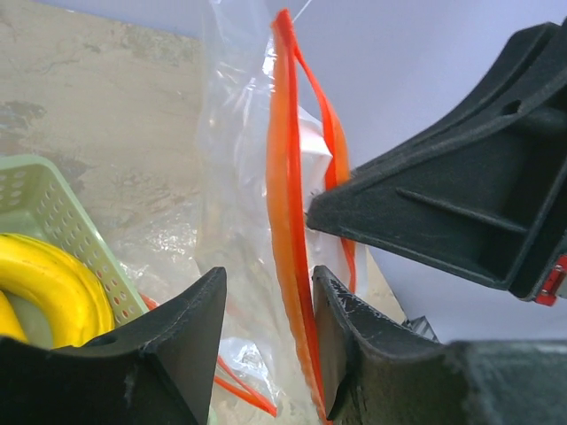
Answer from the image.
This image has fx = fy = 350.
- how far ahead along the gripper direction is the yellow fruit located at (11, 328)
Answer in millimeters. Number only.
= 33
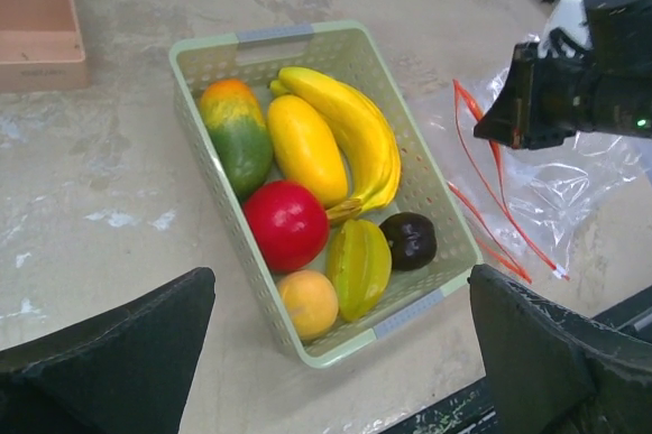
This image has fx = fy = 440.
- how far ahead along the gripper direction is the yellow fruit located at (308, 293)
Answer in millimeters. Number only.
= 110
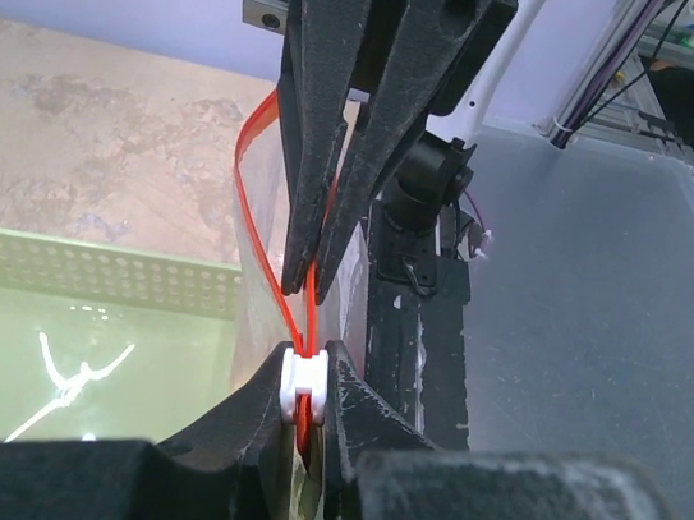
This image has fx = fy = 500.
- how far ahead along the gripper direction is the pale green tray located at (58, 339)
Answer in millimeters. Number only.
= 175
